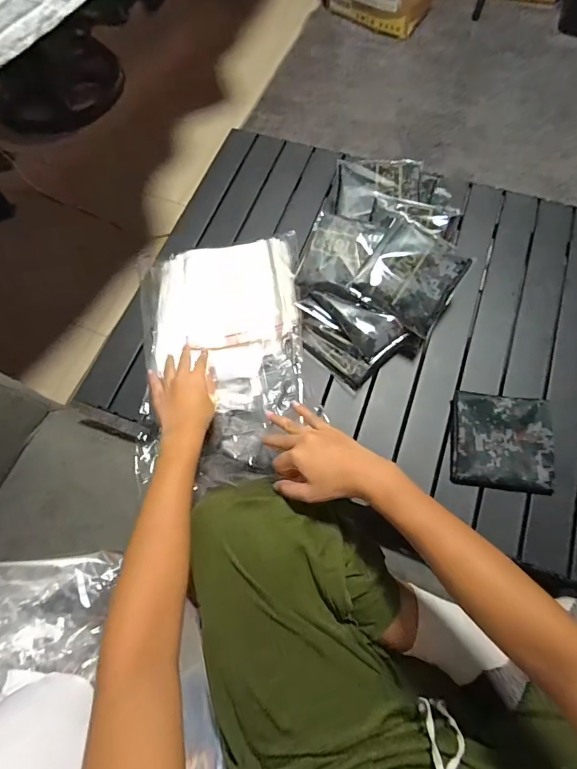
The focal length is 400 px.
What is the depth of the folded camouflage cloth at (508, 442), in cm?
53.9
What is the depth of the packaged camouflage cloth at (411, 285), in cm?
57.0
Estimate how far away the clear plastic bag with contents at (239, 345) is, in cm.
59.9
